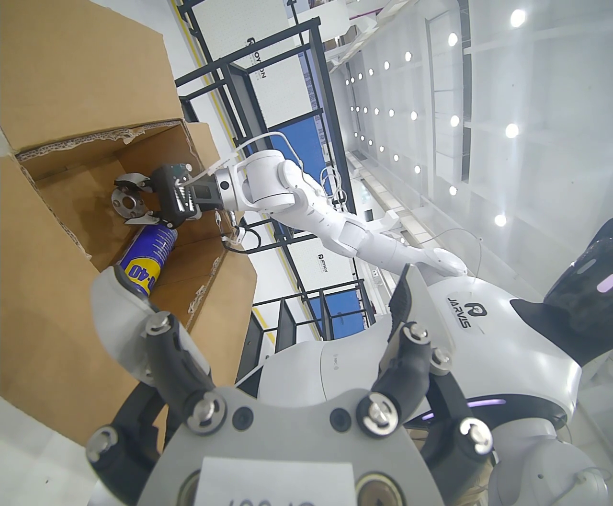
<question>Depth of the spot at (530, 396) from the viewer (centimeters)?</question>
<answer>30.4 centimeters.</answer>
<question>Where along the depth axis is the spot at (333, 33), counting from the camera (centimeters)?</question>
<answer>388.7 centimeters.</answer>
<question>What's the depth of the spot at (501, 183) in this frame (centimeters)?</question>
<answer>394.7 centimeters.</answer>
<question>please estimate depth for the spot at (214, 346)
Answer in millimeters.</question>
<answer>322 millimeters.</answer>
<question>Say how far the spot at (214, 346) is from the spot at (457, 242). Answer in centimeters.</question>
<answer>581.0 centimeters.</answer>
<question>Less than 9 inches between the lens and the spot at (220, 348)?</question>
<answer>Nope.</answer>
